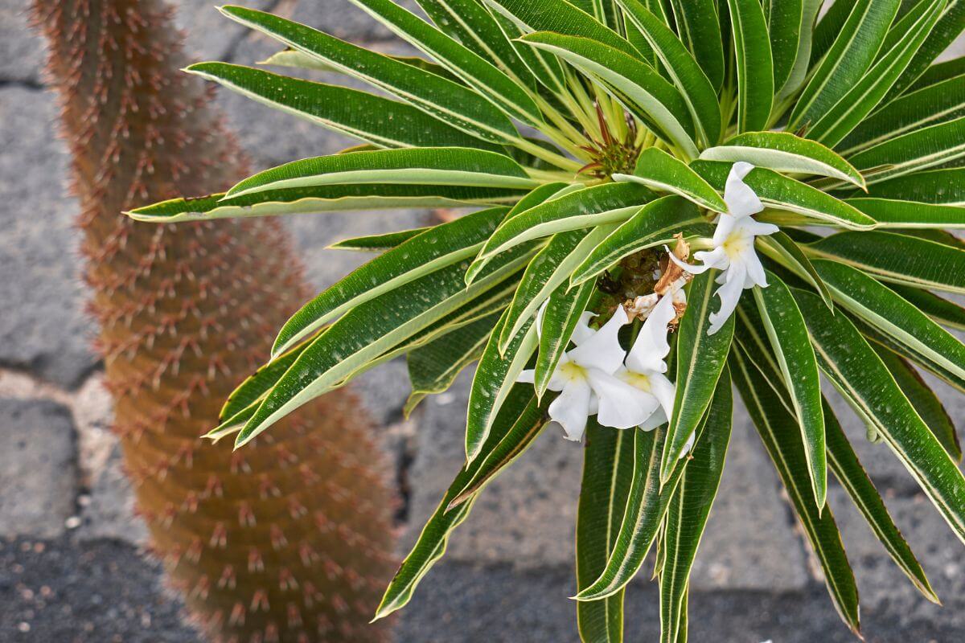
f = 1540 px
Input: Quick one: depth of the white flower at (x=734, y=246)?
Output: The white flower at (x=734, y=246) sits about 0.768m away.
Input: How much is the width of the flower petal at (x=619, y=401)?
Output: It measures about 0.025m.
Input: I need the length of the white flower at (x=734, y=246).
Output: 0.084m end to end.
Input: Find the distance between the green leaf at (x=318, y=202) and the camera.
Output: About 0.870m.
